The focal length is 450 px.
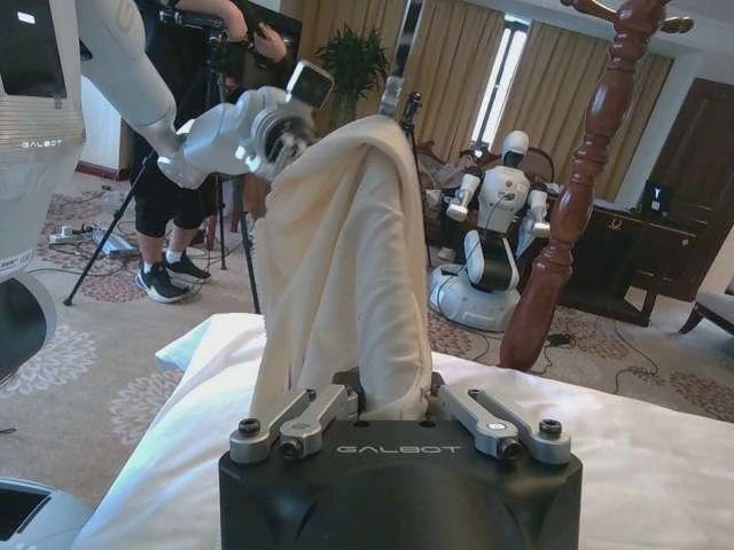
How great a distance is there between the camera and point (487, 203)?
8.915 ft

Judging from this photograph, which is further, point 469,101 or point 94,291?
point 469,101

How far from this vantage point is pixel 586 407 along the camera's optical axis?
2.885 ft

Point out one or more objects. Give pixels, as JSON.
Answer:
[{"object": "shirt fabric", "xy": [344, 251]}]

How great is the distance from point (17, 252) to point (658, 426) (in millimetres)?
1076

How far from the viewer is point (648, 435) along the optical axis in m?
0.833

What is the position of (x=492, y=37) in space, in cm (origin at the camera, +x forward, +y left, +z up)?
(453.3, -132.9, 245.6)

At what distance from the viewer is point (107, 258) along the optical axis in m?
2.346

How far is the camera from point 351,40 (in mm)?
4160

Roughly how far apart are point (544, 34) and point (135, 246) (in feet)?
14.123

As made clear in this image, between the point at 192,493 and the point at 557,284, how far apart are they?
2.823ft

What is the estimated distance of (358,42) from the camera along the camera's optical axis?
418.0 centimetres

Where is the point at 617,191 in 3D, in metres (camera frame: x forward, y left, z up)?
(4.769, -2.735, 0.924)

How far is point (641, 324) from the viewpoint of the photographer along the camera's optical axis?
11.530ft

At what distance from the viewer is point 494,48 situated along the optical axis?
456.1 cm

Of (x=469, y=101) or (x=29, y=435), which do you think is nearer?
(x=29, y=435)

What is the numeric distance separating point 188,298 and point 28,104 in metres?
1.879

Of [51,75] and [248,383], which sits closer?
[51,75]
